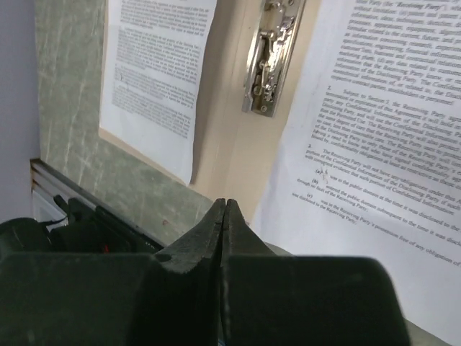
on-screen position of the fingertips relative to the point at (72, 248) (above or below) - Above.
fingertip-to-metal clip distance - 6.1 inches.
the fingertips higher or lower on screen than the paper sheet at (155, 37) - Lower.
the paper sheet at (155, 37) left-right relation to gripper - Left.
